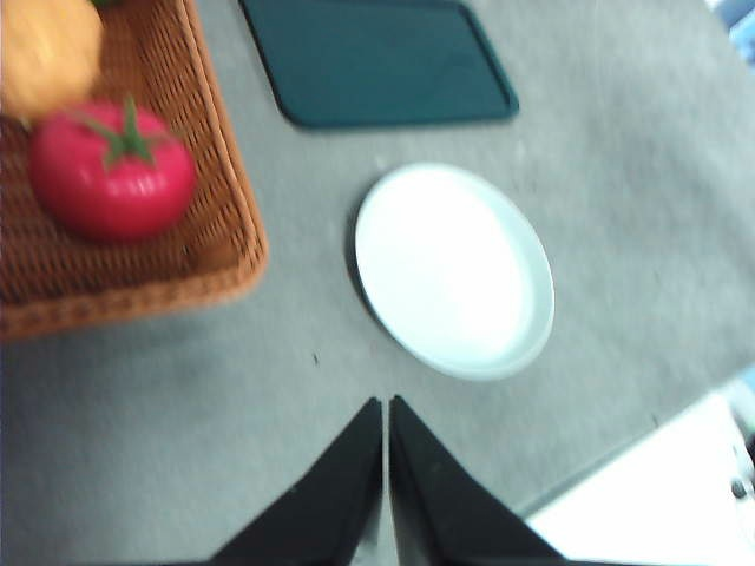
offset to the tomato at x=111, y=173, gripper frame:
Left: 14.1 centimeters, up: 2.7 centimeters, forward: 17.2 centimeters
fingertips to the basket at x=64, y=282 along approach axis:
18.7 centimeters
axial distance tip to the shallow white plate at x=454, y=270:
31.9 centimeters
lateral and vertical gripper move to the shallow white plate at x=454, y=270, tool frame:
Right: 5.6 centimeters, down: 7.6 centimeters
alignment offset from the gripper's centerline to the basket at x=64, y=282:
Left: 18.7 centimeters, down: 3.7 centimeters
